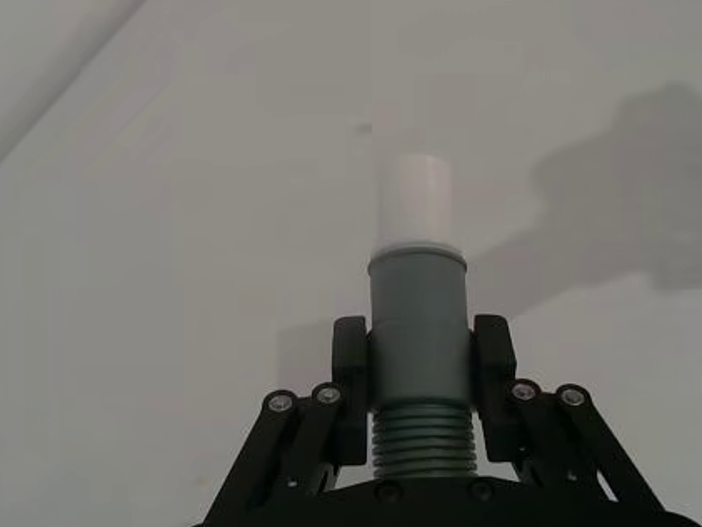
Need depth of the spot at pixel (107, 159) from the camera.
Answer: Looks like 0.302 m.
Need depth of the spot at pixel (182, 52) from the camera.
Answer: Looks like 0.323 m.
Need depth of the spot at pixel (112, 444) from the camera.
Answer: Looks like 0.237 m.
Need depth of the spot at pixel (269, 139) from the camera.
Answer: Looks like 0.289 m.
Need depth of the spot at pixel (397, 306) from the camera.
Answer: Looks like 0.159 m.
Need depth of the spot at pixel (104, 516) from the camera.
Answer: Looks like 0.227 m.
